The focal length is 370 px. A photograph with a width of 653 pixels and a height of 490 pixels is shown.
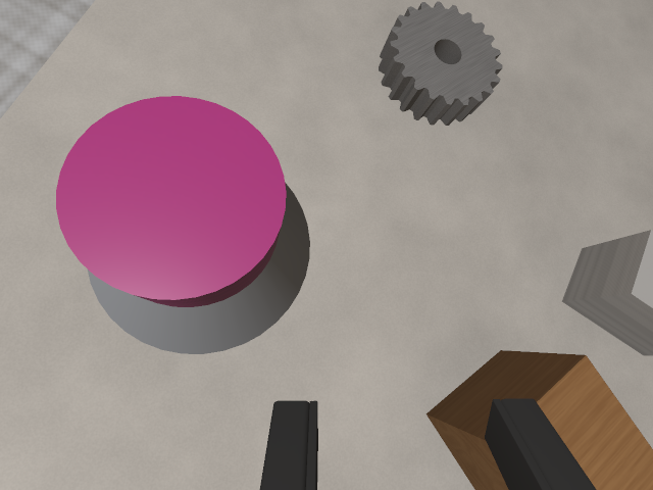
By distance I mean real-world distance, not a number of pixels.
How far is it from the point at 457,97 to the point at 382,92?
1.40 inches

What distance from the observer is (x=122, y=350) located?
13.2 centimetres

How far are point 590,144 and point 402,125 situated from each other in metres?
0.11

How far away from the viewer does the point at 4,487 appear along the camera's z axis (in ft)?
0.38

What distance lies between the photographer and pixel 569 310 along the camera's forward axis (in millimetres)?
171

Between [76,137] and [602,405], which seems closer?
[602,405]

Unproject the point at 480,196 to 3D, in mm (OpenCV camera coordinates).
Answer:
(73, -23, 177)

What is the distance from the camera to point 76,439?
0.12 meters

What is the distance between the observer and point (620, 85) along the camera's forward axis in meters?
0.21

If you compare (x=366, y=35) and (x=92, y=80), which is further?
(x=366, y=35)

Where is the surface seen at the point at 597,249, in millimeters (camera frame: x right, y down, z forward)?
(125, 2, 170)

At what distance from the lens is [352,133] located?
6.74 inches

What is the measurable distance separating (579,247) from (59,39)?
0.25 m

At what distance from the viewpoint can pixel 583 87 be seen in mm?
207

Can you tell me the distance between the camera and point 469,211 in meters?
0.17

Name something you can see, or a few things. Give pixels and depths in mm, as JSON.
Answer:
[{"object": "block", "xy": [616, 289], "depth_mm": 147}, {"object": "cube", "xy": [564, 405], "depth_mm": 113}, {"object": "bottle", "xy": [184, 224], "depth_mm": 50}, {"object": "gear", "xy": [432, 77], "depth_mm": 167}]

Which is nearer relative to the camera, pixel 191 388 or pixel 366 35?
pixel 191 388

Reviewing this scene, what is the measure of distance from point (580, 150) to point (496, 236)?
0.07 metres
